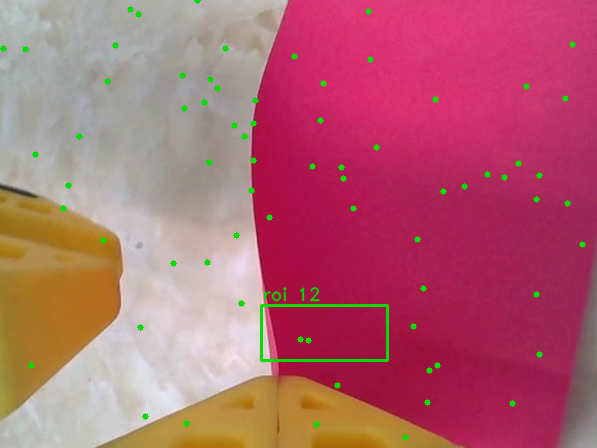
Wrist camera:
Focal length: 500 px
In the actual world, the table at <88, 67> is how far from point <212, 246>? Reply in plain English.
Around 14.9 centimetres, point to point.
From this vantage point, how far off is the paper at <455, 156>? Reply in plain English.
Roughly 14.5 centimetres from the viewpoint.
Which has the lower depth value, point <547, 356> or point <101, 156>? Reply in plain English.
That's point <547, 356>.
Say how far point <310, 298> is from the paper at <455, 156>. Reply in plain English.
That's roughly 6.7 centimetres.
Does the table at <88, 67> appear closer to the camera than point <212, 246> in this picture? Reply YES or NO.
NO
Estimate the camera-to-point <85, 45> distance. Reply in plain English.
Estimated at 28.3 centimetres.
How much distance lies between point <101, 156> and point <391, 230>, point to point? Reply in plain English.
I'd say 17.6 centimetres.
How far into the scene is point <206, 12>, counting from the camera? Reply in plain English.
Looks like 21.7 centimetres.
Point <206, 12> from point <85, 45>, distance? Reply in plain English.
roughly 10.7 centimetres
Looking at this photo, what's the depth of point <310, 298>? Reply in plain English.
Depth: 17.3 centimetres.
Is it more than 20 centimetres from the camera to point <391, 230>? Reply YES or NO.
NO
